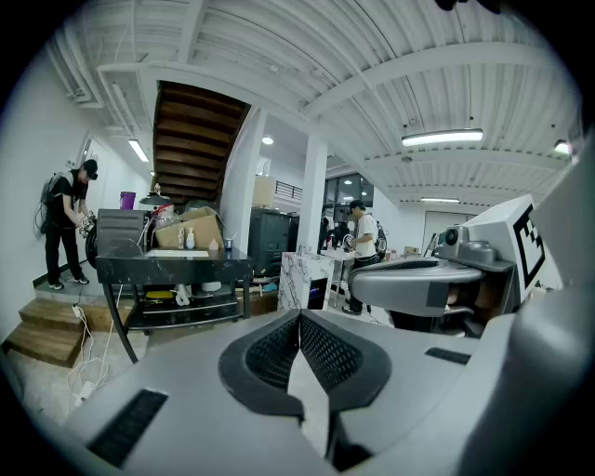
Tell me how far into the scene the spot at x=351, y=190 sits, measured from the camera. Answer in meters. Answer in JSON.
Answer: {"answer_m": 6.09}
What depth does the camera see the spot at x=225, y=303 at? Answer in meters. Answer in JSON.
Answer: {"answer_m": 1.15}
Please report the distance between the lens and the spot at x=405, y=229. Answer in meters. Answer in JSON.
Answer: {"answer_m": 5.08}
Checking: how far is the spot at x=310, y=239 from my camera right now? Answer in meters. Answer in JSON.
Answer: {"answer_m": 1.95}
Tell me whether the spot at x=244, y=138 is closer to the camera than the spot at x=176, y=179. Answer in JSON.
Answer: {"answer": true}
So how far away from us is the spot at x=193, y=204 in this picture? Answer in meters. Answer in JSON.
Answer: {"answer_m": 1.83}
